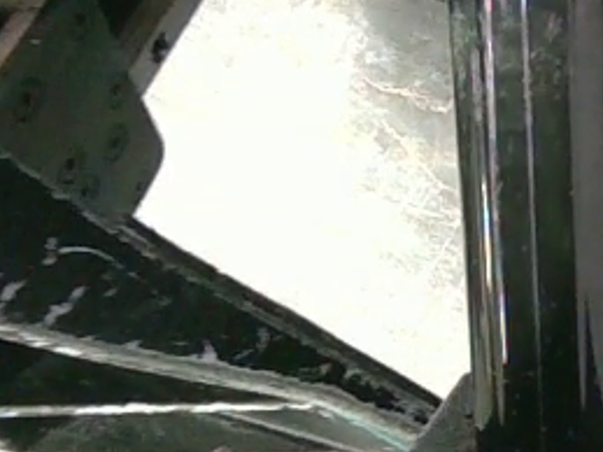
### Distance between the point at 452,180 and the point at 282,40 please
Answer in inches. Just the number.
2.2

### I need to know if the point at 550,52 is closer than 5in to the camera.
Yes.

### How much distance separates the camera from the point at 310,182 in inches? Just the number.
10.8

### How far from the point at 315,397 is the point at 329,276 in inches? Just the number.
5.4

### between the point at 310,364 and the point at 282,40 which is further from camera
point at 282,40

### Distance from the point at 310,182 to the point at 310,364 in inches? Just the number.
5.3

### Depth reading at the point at 452,180 in inches? Just the number.
10.2

### Tell me how much more distant the point at 329,276 is than the point at 315,397. Answer in inches. Just the number.
5.3

